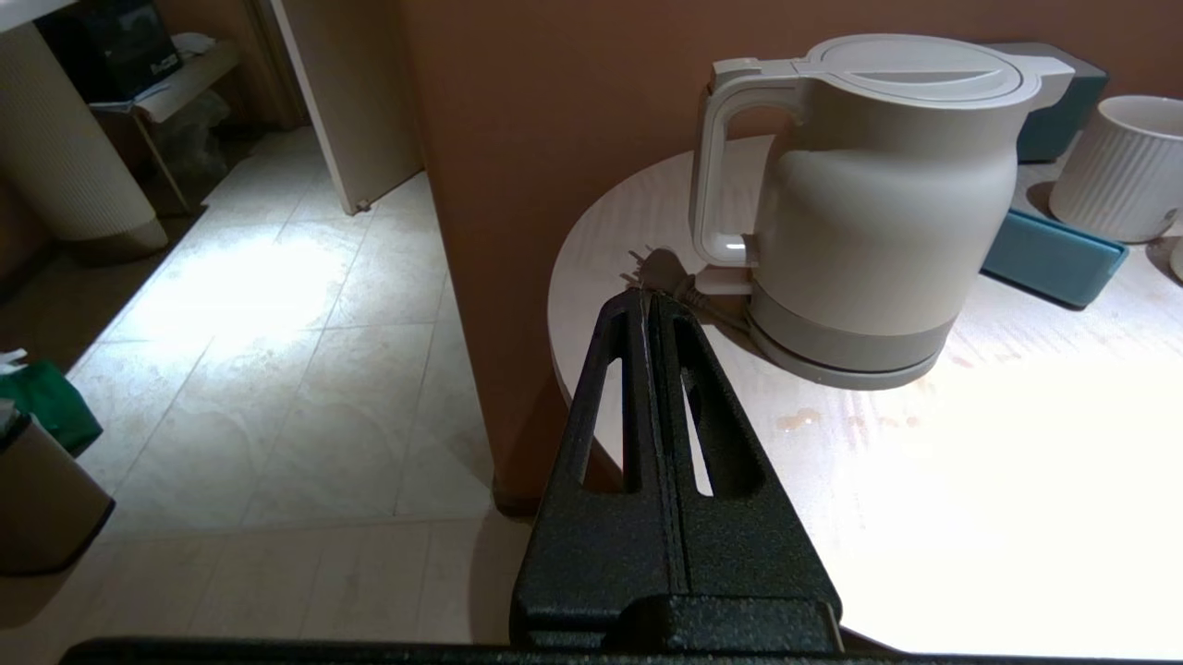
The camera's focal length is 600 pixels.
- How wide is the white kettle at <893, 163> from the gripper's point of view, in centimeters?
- ~17.6 cm
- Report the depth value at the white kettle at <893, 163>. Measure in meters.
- ~0.315 m
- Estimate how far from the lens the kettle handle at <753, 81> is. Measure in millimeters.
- ~326 mm
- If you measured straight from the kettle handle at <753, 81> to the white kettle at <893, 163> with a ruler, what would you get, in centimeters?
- ~8.6 cm
